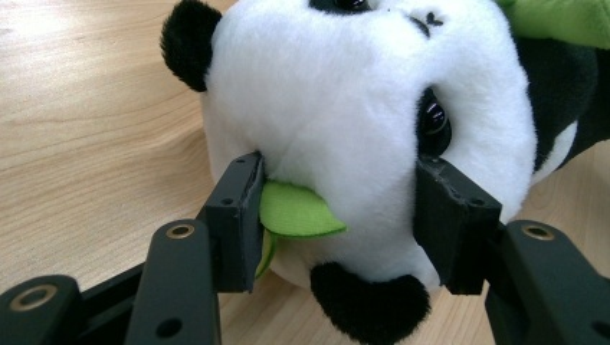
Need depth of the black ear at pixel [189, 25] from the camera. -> 9.6cm.
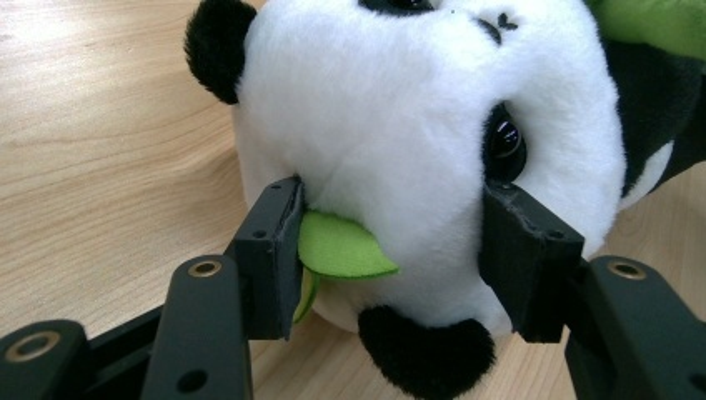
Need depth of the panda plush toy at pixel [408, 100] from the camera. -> 8.7cm.
